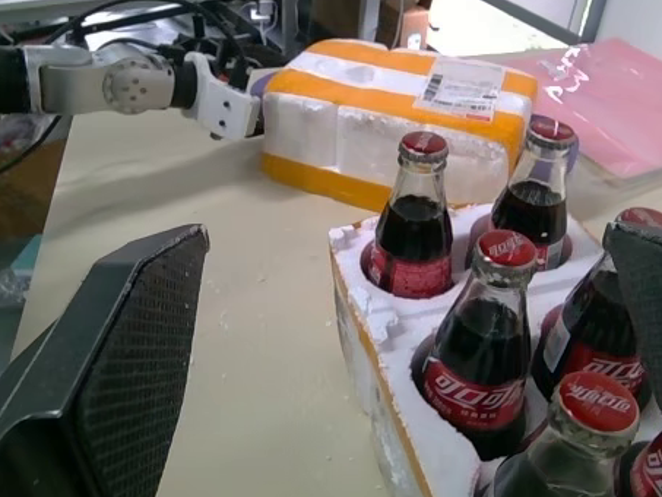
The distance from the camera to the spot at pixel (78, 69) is 18.3 inches.
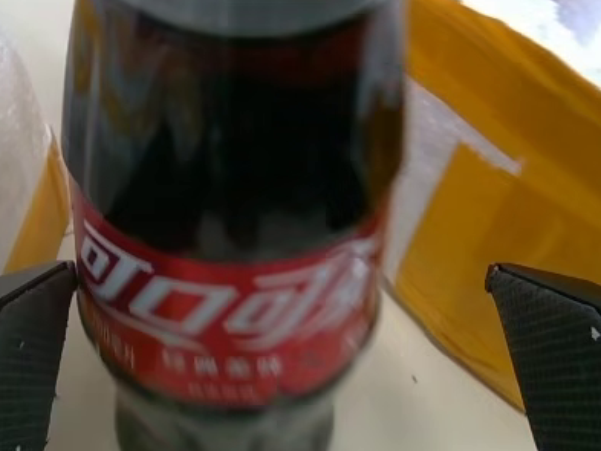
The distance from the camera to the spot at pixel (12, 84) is 6.2 inches.
